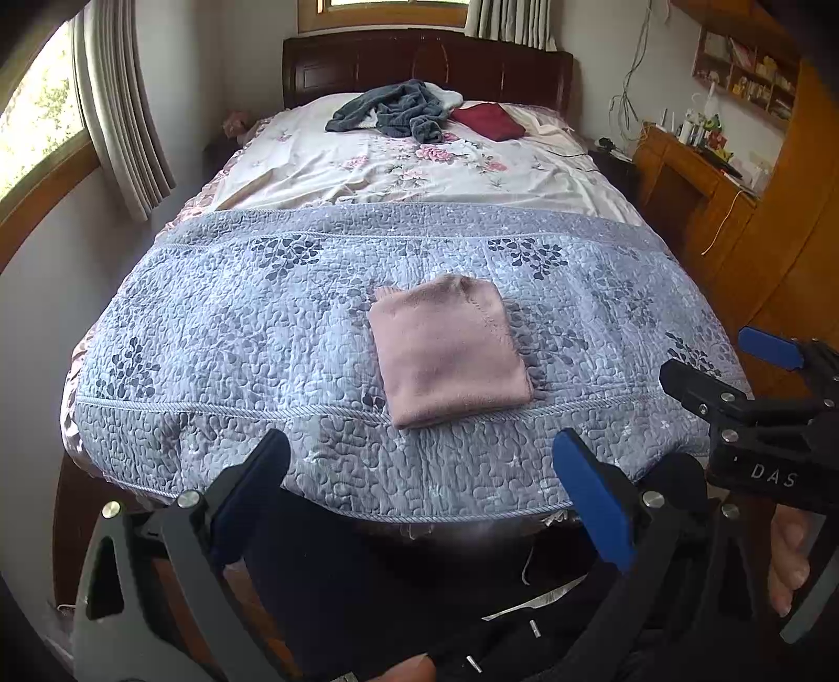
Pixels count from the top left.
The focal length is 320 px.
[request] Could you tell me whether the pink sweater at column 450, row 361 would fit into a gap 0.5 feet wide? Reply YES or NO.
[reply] NO.
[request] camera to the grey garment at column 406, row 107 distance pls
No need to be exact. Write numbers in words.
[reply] Four feet.
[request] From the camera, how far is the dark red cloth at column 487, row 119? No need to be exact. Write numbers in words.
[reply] Four feet.
